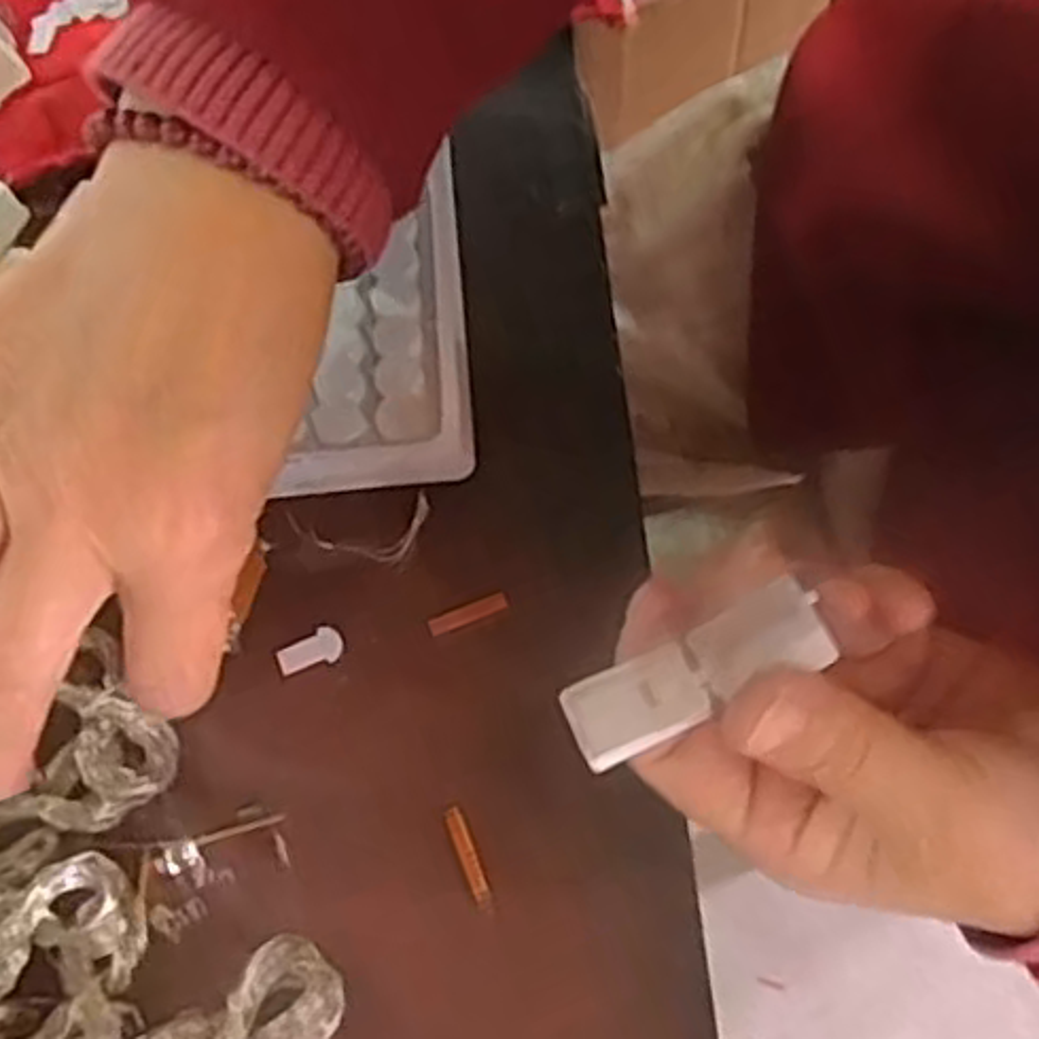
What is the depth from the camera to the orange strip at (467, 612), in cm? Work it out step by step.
Opposite edges: (429, 630), (507, 599)
True size parallel to the image plane ≈ 2.3 cm
Apparent size = sqrt((507 - 429)^2 + (630 - 599)^2) = 84 px
Focal length ≈ 1190 px
Depth = focal length * true size / apparent size = 1190 * 2.3 / 84 = 32.6 cm
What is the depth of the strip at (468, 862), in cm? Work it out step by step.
Opposite edges: (449, 807), (486, 905)
True size parallel to the image plane ≈ 2.7 cm
Apparent size = sqrt((486 - 449)^2 + (905 - 807)^2) = 105 px
Depth = focal length * true size / apparent size = 1190 * 2.7 / 105 = 30.6 cm
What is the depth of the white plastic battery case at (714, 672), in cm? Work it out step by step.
Opposite edges: (570, 731), (819, 614)
True size parallel to the image plane ≈ 5.7 cm
Apparent size = sqrt((819 - 570)^2 + (731 - 614)^2) = 275 px
Depth = focal length * true size / apparent size = 1190 * 5.7 / 275 = 24.7 cm
